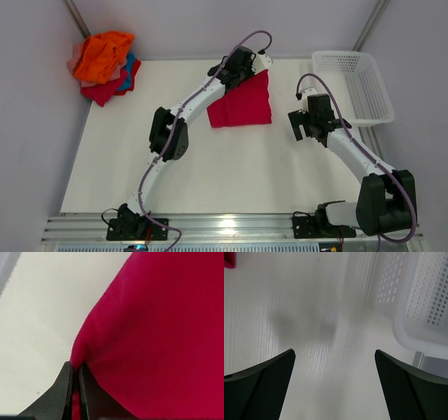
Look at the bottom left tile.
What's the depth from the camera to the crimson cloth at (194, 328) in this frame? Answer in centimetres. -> Somewhere near 19.5 centimetres.
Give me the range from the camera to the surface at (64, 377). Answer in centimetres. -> The camera is 11.9 centimetres from the surface at (64, 377).
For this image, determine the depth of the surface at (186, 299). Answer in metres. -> That's 0.188 metres.
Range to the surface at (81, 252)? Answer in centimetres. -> Close to 28.3 centimetres.
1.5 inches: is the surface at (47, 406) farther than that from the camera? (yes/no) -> yes
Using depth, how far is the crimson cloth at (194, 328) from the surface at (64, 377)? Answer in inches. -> Roughly 4.3 inches.
